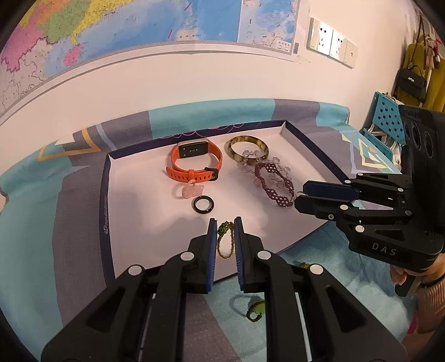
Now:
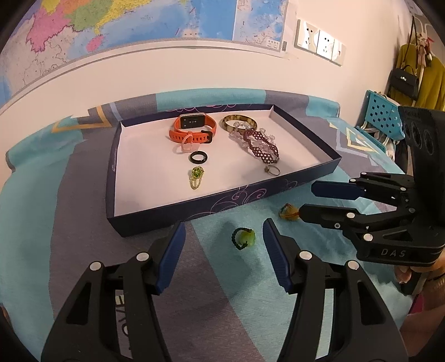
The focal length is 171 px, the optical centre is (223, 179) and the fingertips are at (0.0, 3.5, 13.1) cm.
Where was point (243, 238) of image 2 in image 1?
[258, 311]
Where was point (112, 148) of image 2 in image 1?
[101, 196]
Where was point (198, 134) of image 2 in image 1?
[202, 172]
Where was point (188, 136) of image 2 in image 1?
[190, 175]
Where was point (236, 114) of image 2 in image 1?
[244, 134]
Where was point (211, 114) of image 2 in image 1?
[215, 137]
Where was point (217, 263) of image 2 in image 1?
[231, 333]
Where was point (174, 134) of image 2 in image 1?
[172, 172]
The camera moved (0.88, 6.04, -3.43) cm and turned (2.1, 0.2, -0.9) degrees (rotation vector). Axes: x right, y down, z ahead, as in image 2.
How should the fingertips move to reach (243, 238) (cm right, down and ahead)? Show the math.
Same point in image 1: (258, 311)
Lens distortion: too large to triangulate
Depth ≈ 13.9 cm
Right of the camera ≈ 1.7 cm
Down from the camera ≈ 5.1 cm
From the fingertips = (right, down, depth) − fingertips = (1.7, 5.1, 13.9) − (0.0, 3.5, 13.1) = (1.7, 1.6, 0.8) cm
Would closing now pinch that exact spot? maybe
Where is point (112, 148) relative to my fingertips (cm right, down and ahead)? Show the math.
Same point in image 1: (101, 196)
Lens distortion: too large to triangulate
Depth ≈ 17.3 cm
Right of the camera ≈ -13.5 cm
Down from the camera ≈ -3.8 cm
From the fingertips = (right, down, depth) − fingertips = (-13.5, -3.8, 17.3) − (0.0, 3.5, 13.1) = (-13.5, -7.3, 4.2) cm
Would closing now pinch that exact spot? no
